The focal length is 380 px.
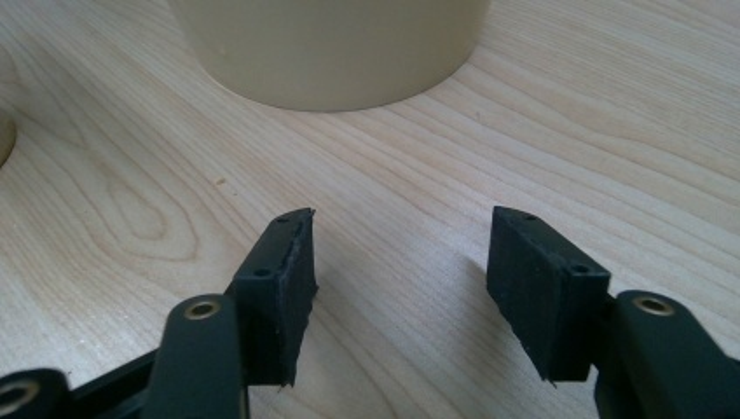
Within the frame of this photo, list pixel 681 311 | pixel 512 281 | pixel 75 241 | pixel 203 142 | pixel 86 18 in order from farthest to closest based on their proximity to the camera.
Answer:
pixel 86 18, pixel 203 142, pixel 75 241, pixel 512 281, pixel 681 311

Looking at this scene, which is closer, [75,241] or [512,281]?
[512,281]

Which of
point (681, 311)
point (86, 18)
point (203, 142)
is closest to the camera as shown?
point (681, 311)

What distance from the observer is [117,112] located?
0.145 m

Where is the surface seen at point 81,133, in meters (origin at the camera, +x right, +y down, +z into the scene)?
(-0.107, -0.028, 0.139)

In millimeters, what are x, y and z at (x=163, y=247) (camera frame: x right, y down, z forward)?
(-63, 12, 115)

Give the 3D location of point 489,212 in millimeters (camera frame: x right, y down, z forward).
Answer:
(38, 1, 121)

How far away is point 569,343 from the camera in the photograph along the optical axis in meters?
0.066

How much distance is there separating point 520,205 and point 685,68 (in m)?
0.105

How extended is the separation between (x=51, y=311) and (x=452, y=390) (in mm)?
112

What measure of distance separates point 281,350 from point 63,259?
9.2 cm

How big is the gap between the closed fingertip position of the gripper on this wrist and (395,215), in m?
0.010

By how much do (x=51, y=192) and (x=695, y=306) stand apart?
0.201m

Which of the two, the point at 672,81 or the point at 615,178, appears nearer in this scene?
the point at 615,178

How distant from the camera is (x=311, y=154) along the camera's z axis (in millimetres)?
134

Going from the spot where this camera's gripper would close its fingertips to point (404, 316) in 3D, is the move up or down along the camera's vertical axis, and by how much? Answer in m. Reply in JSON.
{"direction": "down", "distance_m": 0.023}

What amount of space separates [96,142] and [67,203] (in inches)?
1.03

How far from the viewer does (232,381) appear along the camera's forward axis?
0.153ft

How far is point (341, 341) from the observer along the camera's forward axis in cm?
10.1

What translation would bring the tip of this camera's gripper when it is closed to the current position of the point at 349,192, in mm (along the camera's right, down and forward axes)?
(-15, -12, 13)

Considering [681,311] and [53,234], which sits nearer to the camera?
[681,311]

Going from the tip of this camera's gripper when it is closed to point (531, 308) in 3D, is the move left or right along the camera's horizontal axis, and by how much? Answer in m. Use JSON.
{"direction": "right", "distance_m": 0.023}

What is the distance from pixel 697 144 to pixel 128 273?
195 mm

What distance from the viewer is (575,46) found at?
164 millimetres

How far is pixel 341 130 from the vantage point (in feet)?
0.459

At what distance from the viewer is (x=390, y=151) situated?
0.441ft

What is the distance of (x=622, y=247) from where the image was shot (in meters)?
0.115
